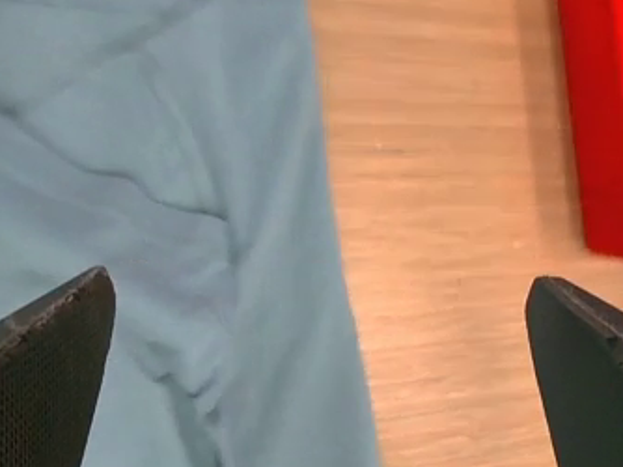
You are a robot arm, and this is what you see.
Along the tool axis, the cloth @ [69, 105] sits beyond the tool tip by 23 cm.
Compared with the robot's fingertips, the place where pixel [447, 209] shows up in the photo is higher.
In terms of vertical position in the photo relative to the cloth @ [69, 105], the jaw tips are further down.
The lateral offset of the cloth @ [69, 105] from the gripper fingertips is 15 cm left.
